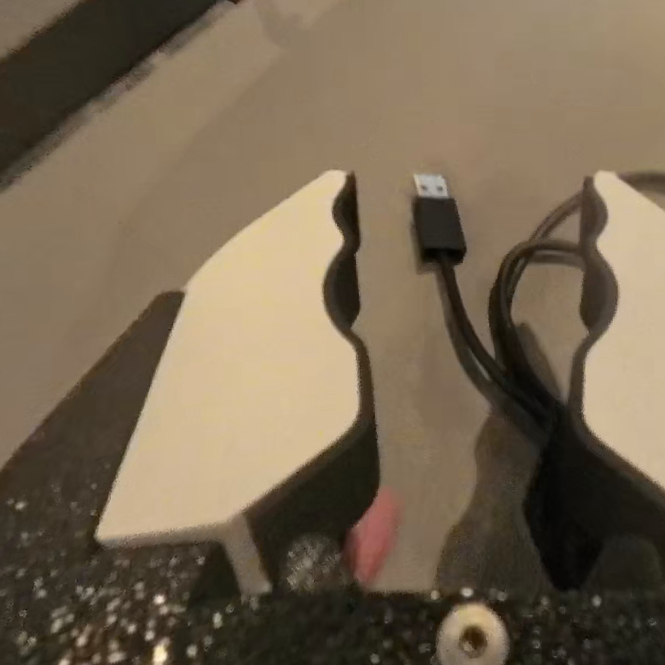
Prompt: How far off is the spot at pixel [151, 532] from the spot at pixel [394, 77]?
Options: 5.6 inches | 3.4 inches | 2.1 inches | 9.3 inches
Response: 9.3 inches

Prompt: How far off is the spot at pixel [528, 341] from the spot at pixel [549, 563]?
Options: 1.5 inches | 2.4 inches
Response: 2.4 inches

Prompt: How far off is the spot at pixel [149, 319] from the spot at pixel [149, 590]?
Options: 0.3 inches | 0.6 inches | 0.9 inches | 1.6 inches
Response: 1.6 inches

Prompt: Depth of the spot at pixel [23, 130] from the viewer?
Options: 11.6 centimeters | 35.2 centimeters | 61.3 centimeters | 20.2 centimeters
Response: 35.2 centimeters

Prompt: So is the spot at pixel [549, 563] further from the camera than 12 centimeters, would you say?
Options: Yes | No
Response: Yes

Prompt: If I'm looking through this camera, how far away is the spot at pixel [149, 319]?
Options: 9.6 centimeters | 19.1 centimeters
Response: 9.6 centimeters

